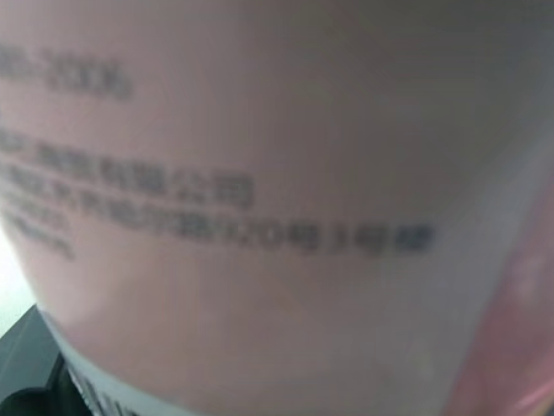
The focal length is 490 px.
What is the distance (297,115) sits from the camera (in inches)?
1.40

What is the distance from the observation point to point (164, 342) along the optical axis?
49 mm

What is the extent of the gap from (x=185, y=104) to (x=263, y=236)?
0.041ft

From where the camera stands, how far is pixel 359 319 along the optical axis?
4.5 centimetres

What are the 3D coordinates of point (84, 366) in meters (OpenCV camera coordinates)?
(-0.022, 0.018, 0.053)

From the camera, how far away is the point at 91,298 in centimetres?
5.0

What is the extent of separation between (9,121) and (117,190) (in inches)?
0.47

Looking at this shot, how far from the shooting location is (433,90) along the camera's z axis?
3.5cm

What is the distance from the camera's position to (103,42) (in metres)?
0.04

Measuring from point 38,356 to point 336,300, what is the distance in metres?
0.04

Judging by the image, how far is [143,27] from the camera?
34mm

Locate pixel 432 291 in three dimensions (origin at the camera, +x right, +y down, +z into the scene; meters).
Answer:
(0.014, 0.008, 0.044)

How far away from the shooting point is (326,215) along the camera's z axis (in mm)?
40

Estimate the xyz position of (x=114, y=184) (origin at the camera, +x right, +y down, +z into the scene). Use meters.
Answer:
(-0.014, -0.002, 0.041)

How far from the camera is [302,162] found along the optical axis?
3.7cm

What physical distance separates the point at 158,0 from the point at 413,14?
0.055 ft
